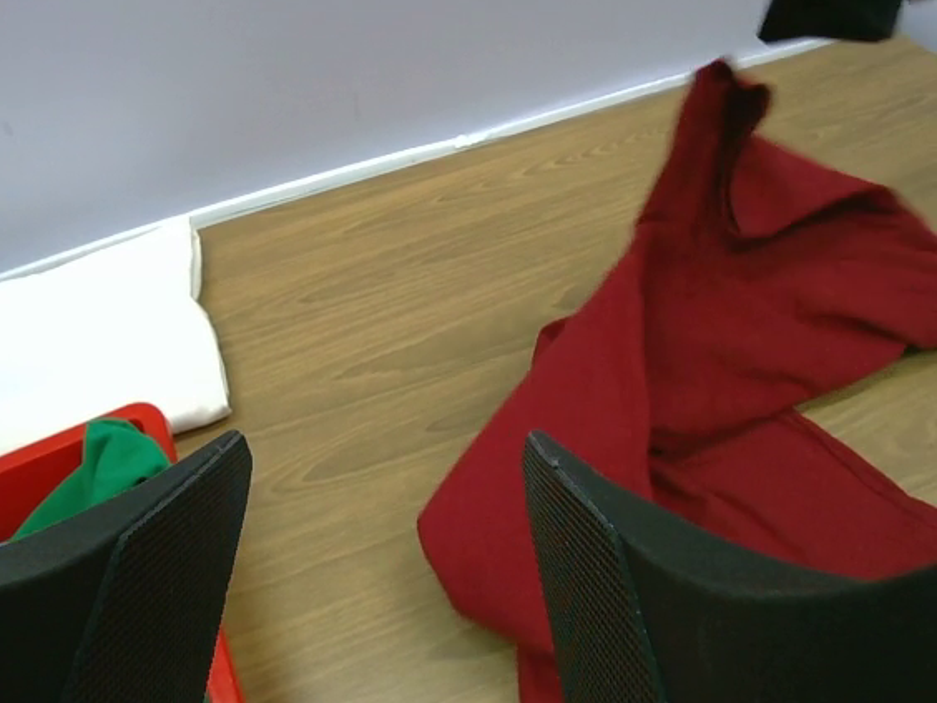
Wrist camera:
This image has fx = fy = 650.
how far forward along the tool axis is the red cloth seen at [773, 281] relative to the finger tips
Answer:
273mm.
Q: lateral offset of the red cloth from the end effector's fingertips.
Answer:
Right by 276mm.
